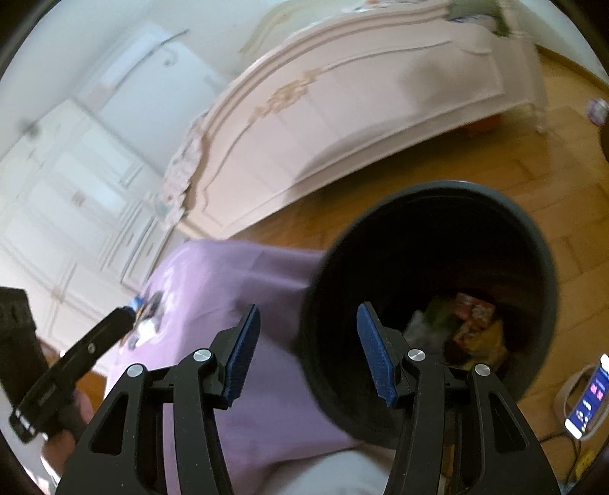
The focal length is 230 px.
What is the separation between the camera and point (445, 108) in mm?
610

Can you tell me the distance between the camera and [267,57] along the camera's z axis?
0.54 m

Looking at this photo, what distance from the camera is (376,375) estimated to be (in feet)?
0.26

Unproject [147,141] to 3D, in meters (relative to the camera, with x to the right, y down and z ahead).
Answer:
(-1.861, -1.319, 2.087)

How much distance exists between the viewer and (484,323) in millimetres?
314

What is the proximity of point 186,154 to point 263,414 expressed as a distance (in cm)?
96.7

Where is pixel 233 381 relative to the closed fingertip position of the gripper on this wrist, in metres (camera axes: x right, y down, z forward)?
(-0.027, 0.009, -0.056)

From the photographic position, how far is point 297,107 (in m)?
0.71

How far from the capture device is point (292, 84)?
2.080 ft

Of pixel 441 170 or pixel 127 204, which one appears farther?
pixel 127 204

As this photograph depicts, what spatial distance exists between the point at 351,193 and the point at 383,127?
390 millimetres

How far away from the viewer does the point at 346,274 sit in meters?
0.31

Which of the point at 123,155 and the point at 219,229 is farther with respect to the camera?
the point at 123,155

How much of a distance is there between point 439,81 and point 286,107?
0.54 metres

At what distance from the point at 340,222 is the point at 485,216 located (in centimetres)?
82.8

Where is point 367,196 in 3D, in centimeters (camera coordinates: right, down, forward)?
(26.9, -25.2, 99.6)

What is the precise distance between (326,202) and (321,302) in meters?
0.94

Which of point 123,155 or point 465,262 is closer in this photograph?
point 465,262

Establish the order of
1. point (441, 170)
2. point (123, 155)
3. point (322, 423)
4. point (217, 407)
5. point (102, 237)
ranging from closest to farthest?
point (217, 407) → point (322, 423) → point (441, 170) → point (102, 237) → point (123, 155)

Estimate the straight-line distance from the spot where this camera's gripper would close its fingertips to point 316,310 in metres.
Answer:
0.15

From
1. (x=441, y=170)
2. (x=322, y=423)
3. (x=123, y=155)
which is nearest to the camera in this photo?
(x=322, y=423)

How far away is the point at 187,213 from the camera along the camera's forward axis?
1169mm

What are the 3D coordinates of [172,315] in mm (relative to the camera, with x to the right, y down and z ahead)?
(-166, 77, 253)

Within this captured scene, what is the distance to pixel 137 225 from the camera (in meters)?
1.97

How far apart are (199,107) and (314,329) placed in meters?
3.00

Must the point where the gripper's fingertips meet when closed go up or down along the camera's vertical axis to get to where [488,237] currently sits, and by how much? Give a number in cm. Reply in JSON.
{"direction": "up", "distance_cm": 5.6}

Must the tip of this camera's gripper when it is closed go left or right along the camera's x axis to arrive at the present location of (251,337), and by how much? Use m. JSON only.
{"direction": "left", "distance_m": 0.026}
